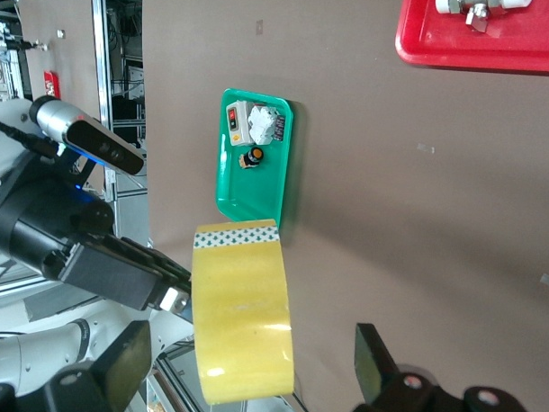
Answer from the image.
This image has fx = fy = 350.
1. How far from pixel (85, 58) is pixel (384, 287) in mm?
2039mm.
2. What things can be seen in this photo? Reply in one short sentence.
There are two trays holding small parts, a shiny rounded object, robot arm parts and dark gripper fingers over a flat surface.
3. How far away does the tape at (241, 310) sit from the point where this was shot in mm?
176mm.
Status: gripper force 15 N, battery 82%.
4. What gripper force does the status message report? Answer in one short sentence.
The gripper force is 15 N.
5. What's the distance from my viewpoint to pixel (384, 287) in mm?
637mm.
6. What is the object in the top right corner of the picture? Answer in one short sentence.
It is a red tray with metal fittings in it.
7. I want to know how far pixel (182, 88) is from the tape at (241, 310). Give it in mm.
1066mm.
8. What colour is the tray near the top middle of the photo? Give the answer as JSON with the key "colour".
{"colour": "green"}
